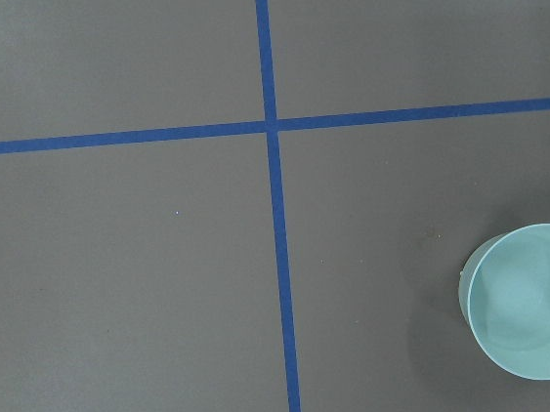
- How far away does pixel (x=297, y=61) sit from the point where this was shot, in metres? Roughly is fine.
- In this image, the depth of pixel (x=297, y=61) is roughly 0.39 m.
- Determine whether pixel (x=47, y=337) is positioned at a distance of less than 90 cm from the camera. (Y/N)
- Y.
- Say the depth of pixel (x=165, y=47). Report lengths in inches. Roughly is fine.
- Relative to the camera, pixel (x=165, y=47) sits at a depth of 15 in.
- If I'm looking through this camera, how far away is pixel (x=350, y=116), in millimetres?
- Pixel (x=350, y=116) is at a depth of 391 mm.
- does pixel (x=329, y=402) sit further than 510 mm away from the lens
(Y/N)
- N.
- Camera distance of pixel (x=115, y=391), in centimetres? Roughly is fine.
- Pixel (x=115, y=391) has a depth from the camera of 40 cm.
